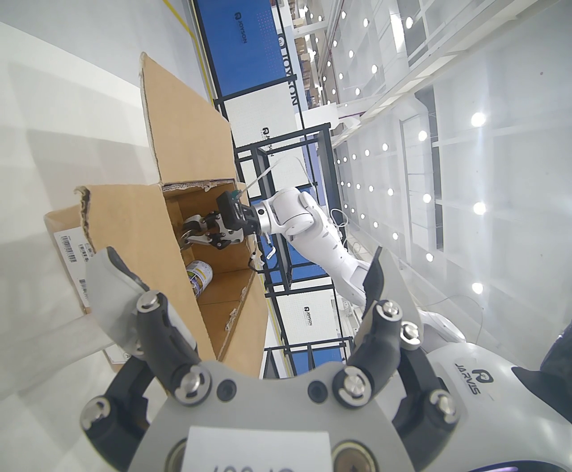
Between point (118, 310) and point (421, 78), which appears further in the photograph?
point (421, 78)

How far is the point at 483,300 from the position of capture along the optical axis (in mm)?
3894

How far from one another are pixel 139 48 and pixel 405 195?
5.534 meters

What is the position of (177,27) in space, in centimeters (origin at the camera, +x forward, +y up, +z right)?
(217.2, 232.0, -104.5)

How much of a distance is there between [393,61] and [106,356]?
578.8 cm

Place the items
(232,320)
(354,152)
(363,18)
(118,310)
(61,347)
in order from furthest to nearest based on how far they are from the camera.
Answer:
1. (354,152)
2. (363,18)
3. (232,320)
4. (61,347)
5. (118,310)

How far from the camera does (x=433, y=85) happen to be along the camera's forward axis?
391.4 centimetres

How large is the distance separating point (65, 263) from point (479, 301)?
5.790 meters

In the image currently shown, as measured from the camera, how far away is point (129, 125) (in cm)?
40.1

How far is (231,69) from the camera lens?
9.074ft

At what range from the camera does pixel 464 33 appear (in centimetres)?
285.4

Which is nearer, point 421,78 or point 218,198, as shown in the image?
point 218,198

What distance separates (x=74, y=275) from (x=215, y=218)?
26.2cm

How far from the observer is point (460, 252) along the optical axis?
13.637 feet

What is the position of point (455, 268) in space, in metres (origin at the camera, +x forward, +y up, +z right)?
(4.297, -0.602, 3.805)

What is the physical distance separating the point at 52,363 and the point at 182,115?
31.0 cm

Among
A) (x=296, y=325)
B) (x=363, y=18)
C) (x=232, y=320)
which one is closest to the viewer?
(x=232, y=320)

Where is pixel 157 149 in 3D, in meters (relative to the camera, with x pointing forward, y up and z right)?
(0.202, 0.087, -0.111)

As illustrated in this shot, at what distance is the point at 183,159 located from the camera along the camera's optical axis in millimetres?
247

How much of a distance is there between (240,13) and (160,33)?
139.1cm

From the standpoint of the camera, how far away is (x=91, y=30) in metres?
1.084

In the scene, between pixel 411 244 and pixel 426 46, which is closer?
pixel 426 46

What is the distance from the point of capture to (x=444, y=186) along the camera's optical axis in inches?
164.79
